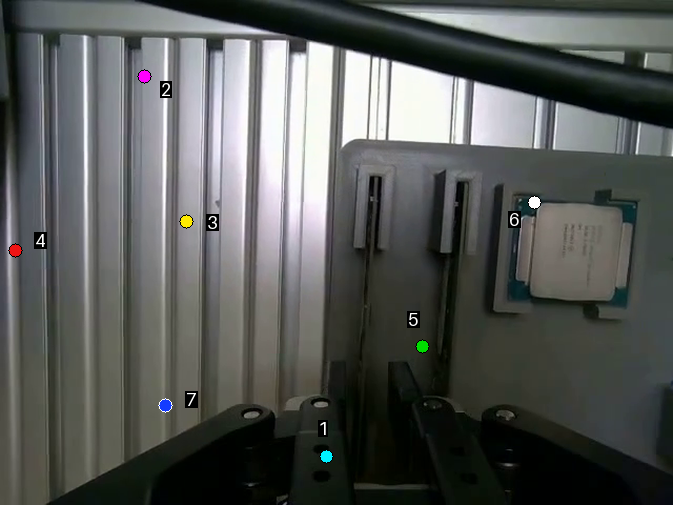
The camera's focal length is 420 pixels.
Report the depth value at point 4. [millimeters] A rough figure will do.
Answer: 208
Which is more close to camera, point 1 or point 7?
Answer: point 1
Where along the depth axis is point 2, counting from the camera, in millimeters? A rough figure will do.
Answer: 200
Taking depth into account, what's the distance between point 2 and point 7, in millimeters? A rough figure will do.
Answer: 165
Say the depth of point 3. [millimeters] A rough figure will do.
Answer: 205
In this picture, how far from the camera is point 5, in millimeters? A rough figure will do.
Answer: 198
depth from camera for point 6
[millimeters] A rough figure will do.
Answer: 181
